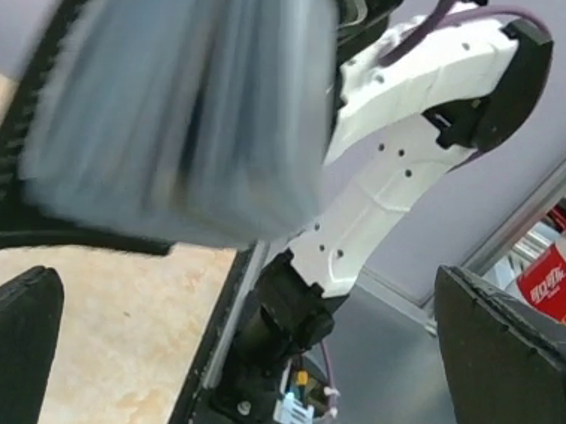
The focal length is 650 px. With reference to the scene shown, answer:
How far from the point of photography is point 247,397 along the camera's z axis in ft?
2.20

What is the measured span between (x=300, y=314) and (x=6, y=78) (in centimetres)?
55.3

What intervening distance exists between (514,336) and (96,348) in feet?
1.90

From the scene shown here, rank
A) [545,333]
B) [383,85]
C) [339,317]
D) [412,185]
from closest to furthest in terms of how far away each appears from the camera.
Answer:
1. [545,333]
2. [383,85]
3. [412,185]
4. [339,317]

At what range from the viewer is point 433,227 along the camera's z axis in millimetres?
965

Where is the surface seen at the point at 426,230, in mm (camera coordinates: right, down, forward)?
(210, 27, 970)

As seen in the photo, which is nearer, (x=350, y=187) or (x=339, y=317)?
(x=350, y=187)

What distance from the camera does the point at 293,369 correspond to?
0.76 m

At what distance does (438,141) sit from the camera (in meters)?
0.55

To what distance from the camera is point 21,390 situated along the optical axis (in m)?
0.12

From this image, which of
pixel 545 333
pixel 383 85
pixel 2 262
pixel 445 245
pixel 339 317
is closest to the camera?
pixel 545 333

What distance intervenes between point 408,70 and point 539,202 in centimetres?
55.7

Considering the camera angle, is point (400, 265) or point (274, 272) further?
point (400, 265)

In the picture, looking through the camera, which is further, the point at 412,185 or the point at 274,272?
the point at 274,272

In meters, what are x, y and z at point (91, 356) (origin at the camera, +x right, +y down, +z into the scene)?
(-0.186, 0.139, 0.617)

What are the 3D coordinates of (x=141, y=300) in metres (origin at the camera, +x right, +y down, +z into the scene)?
(-0.158, 0.098, 0.710)

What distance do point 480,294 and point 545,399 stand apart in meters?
0.03

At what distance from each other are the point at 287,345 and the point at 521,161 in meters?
0.44

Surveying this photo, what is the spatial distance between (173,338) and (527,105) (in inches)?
16.58

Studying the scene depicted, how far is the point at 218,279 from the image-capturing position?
2.661 ft

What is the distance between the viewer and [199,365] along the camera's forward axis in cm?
69.1

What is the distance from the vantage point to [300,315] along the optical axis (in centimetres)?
64.3

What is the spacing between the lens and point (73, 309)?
648 mm
